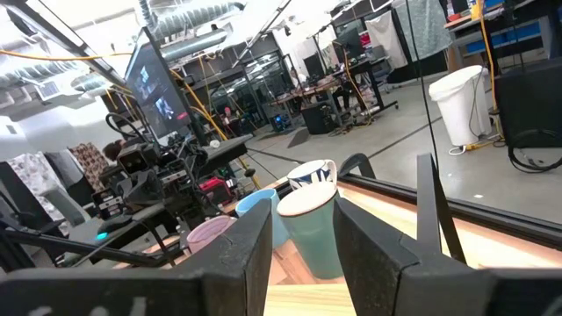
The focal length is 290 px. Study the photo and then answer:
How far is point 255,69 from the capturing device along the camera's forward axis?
550.3 cm

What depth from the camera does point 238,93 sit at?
5.495 meters

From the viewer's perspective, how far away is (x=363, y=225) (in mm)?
80

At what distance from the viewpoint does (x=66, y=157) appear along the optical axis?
3627mm

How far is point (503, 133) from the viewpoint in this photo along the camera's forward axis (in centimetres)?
195.5

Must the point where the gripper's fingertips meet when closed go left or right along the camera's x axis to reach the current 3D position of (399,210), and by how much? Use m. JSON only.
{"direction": "right", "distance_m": 0.217}

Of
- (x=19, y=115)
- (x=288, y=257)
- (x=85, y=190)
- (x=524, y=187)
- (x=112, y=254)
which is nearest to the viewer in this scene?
(x=288, y=257)

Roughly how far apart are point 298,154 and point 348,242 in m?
4.115

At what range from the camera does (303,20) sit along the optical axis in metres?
5.457

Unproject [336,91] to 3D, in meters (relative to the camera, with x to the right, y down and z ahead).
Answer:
(0.932, -1.103, 4.572)

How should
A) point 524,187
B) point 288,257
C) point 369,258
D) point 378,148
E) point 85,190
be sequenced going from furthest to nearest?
1. point 85,190
2. point 378,148
3. point 524,187
4. point 288,257
5. point 369,258

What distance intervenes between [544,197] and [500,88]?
75.7 cm

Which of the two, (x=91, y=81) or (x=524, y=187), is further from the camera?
(x=91, y=81)

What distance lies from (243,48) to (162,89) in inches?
191.58

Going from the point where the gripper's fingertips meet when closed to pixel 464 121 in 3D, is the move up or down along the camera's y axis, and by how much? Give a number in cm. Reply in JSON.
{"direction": "up", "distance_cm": 33.6}

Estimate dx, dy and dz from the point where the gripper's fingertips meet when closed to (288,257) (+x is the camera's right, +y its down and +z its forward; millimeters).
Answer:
(7, 161, 412)

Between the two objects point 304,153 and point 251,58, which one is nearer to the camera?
point 304,153

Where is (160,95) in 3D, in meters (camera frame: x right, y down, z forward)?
(-0.479, -0.262, 1.142)

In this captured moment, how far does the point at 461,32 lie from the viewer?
3589mm

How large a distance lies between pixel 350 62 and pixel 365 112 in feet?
2.594

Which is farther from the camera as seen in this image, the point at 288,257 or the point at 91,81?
the point at 91,81

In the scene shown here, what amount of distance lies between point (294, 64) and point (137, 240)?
506.4cm

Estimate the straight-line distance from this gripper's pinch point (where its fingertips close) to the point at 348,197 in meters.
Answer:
0.581

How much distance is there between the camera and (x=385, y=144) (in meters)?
3.104

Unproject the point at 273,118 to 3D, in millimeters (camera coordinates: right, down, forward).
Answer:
(-106, -805, 5558)

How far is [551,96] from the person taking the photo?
5.602 ft

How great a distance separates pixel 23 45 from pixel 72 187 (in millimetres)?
1870
